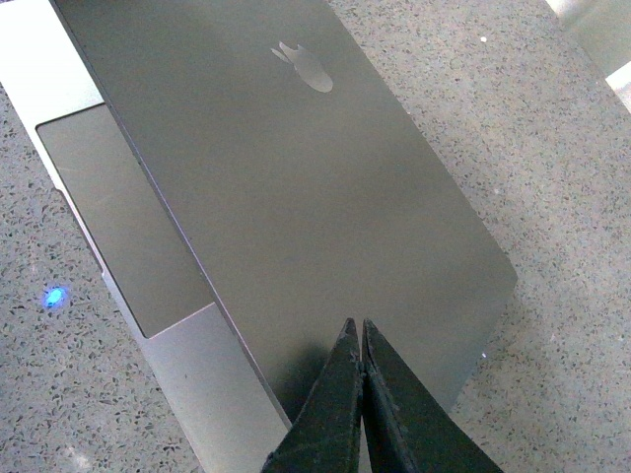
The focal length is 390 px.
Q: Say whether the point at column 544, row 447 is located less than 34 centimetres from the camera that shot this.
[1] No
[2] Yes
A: 2
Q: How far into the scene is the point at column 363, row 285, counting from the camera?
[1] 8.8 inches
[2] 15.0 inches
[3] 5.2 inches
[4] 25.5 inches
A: 3
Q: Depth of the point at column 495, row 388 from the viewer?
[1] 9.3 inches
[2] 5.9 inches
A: 1
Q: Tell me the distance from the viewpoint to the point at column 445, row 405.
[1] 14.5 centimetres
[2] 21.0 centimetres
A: 1
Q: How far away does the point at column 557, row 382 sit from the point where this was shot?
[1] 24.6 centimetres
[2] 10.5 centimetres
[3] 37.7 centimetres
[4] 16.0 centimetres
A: 1
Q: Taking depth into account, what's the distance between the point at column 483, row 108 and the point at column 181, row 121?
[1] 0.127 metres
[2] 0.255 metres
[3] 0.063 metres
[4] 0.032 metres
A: 2
